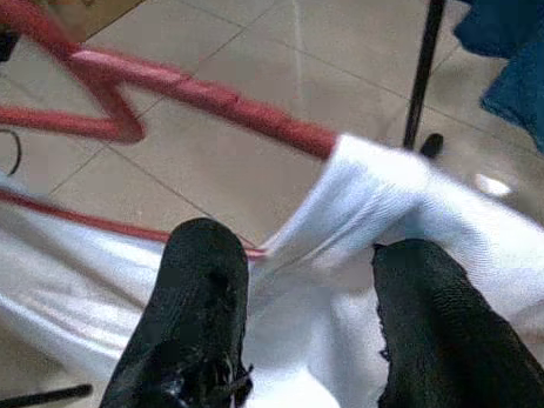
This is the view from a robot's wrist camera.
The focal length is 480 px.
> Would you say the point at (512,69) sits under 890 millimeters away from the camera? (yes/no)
Yes.
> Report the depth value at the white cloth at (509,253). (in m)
0.094 meters.
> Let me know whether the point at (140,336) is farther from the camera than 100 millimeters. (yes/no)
No.
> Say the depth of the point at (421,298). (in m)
0.077 meters.
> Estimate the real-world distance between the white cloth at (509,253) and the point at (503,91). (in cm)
47.9 centimeters.
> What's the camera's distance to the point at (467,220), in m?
0.091 meters.
